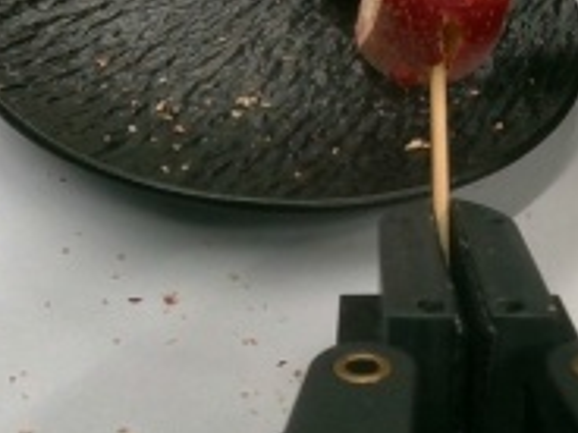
how much farther pixel (551, 86) is than pixel (296, 199): 38 mm
